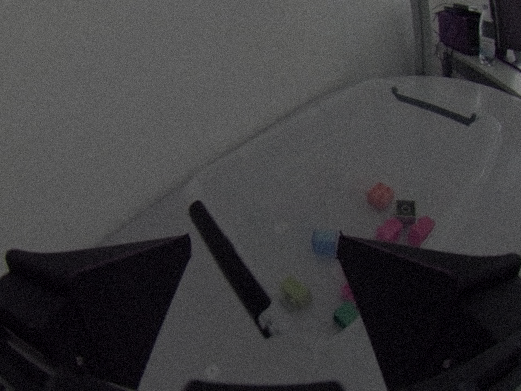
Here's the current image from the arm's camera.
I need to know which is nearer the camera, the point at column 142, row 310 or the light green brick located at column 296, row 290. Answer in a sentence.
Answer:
The point at column 142, row 310 is closer to the camera.
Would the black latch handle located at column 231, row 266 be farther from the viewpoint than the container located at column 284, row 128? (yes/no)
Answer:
no
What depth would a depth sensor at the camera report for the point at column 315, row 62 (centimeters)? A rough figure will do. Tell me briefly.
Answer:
64cm from the camera.
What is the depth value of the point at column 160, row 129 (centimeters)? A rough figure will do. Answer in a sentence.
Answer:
The camera is 47cm from the point at column 160, row 129.
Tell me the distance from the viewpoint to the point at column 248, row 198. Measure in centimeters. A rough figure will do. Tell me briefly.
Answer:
25cm from the camera.
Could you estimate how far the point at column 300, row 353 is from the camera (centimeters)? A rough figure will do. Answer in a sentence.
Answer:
It's 24cm away.
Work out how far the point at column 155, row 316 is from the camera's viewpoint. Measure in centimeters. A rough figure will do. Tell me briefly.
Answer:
8cm, roughly.
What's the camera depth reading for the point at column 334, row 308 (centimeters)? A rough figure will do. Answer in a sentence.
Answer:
It's roughly 26cm from the lens.
